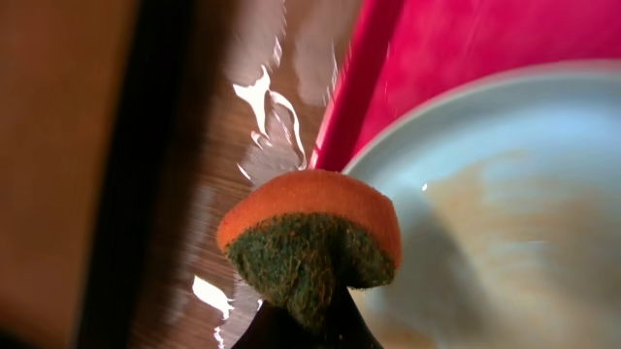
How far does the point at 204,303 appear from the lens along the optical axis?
0.560ft

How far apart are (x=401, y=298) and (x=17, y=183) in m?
0.24

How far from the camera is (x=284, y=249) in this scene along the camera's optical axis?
0.07 metres

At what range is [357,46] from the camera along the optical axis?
13.0 cm

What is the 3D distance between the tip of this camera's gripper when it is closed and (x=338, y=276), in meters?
0.02

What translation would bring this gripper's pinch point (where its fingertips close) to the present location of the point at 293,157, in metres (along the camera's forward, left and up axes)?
(0.059, 0.008, 0.043)

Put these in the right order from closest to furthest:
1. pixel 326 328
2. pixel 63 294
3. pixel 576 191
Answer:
1. pixel 326 328
2. pixel 576 191
3. pixel 63 294

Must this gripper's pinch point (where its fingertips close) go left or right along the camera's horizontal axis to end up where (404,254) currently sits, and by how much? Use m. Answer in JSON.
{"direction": "right", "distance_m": 0.042}

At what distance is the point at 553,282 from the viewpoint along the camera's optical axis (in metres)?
0.12

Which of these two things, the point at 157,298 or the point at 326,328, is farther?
the point at 157,298

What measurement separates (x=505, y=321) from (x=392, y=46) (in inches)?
4.94

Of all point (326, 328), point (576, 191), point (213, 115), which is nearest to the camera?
point (326, 328)

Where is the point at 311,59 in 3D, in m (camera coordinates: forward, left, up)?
(0.151, 0.000, 0.056)

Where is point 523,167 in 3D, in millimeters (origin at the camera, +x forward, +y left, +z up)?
(124, -85, 3)

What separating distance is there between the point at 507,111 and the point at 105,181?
20.5cm

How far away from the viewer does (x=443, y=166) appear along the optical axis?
0.437ft

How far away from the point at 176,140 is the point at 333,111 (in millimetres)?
93

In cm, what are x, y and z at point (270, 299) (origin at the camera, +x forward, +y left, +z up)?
(7.2, 0.9, -2.9)

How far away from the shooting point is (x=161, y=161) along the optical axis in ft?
0.58

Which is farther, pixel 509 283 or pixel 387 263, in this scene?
pixel 509 283

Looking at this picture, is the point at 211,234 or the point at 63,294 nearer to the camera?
the point at 211,234

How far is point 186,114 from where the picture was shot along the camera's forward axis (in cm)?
17.1

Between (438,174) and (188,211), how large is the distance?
0.422 feet

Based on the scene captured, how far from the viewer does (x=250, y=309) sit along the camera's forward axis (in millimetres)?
163

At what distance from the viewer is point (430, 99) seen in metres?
0.14

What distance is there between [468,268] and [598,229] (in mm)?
49

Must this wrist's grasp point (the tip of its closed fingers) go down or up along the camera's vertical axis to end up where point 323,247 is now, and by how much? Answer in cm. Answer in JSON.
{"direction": "up", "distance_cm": 1.7}
